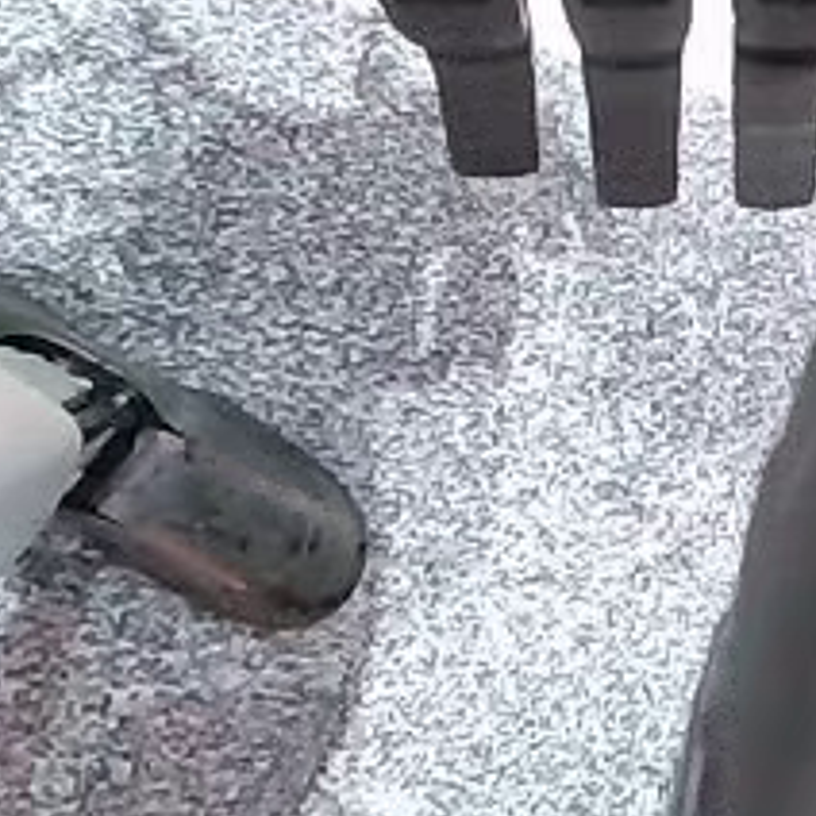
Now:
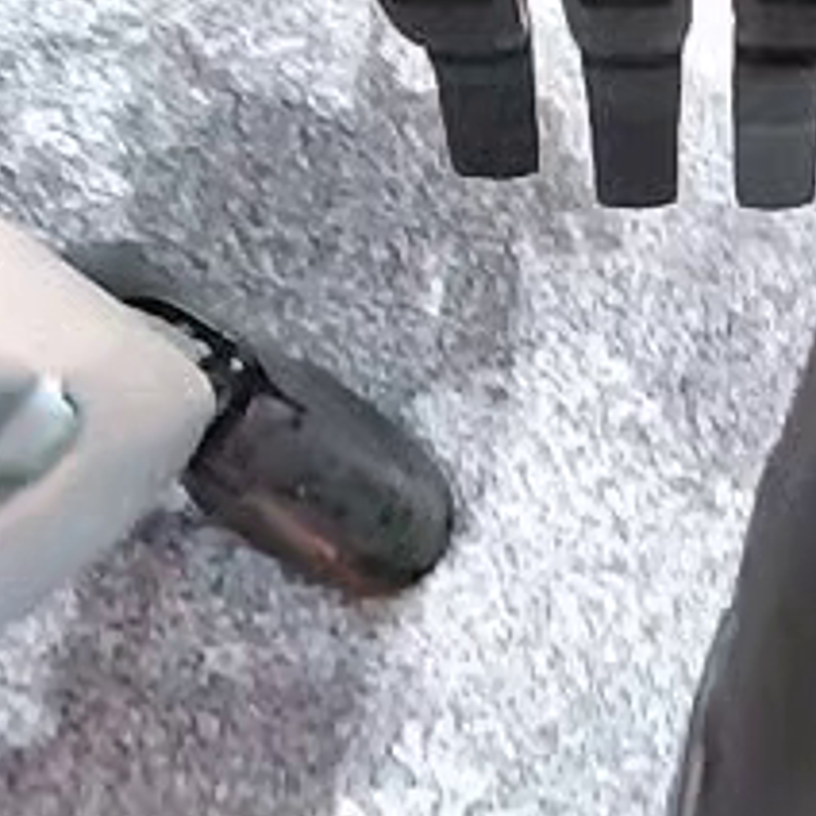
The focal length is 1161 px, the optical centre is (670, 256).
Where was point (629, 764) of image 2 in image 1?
[567, 777]
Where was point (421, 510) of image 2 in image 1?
[331, 535]
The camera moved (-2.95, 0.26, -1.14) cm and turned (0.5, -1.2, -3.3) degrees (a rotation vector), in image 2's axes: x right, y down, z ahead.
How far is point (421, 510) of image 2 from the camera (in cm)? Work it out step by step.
Same point in image 1: (331, 535)
Lens distortion: small
Corrected for the turn = (331, 535) rotated by (-0.5, 1.2, 3.3) degrees = (341, 525)
Parallax in x = 341 − 421 = -80 px
Pixels from centre = 341 − 670 = -329 px
Depth = (focal length × move right − pixels from centre × move ahead) ÷ parallax = (1161 × (-2.95) − (-329) × (-1.14)) ÷ (-80) = (-3424.95 − 375.06) ÷ (-80) = -3800.01 ÷ (-80) = 47.5 cm
